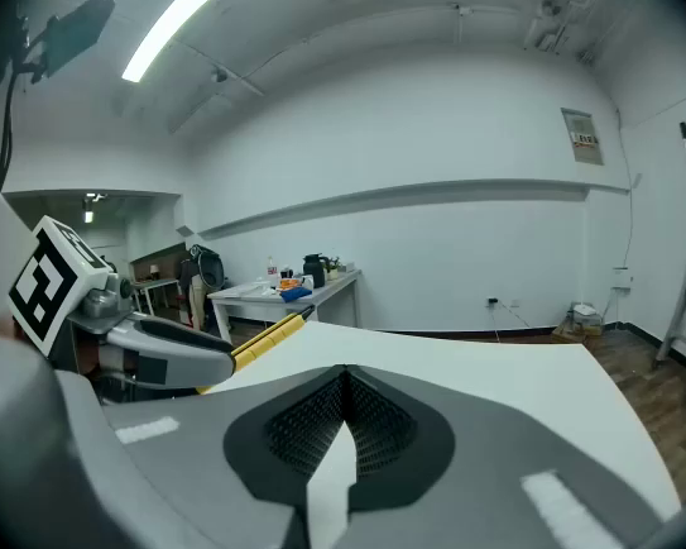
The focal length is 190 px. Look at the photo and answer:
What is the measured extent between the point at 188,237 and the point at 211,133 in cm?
182.7

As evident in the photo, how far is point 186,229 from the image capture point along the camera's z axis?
8.619 feet

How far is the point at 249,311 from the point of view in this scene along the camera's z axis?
7.969ft

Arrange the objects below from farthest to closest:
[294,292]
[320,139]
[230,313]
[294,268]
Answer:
[230,313], [294,268], [320,139], [294,292]

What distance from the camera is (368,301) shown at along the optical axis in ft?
6.22

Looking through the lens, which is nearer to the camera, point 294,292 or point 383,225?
point 294,292

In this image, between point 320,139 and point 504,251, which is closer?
point 504,251

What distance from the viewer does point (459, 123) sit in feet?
3.90

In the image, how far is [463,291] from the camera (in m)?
1.52

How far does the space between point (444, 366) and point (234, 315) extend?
2.93m

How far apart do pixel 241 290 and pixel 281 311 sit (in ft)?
2.83

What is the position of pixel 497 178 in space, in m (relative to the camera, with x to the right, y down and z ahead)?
(1.221, -0.774, 1.169)

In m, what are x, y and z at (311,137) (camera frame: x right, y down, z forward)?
(-0.335, -1.402, 1.710)

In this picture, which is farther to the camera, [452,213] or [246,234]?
[246,234]

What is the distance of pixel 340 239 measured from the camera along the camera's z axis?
1.88 meters

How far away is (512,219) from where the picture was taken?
1237 millimetres

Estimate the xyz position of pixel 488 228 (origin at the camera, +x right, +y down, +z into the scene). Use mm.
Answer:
(1218, -396, 1340)

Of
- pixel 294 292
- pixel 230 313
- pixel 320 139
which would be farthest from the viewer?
pixel 230 313

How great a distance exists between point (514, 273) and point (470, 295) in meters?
0.44

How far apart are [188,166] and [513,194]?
4573mm

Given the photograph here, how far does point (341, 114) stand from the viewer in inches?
60.97

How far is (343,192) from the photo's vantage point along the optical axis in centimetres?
170.8

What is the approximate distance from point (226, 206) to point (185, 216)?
3.110 feet
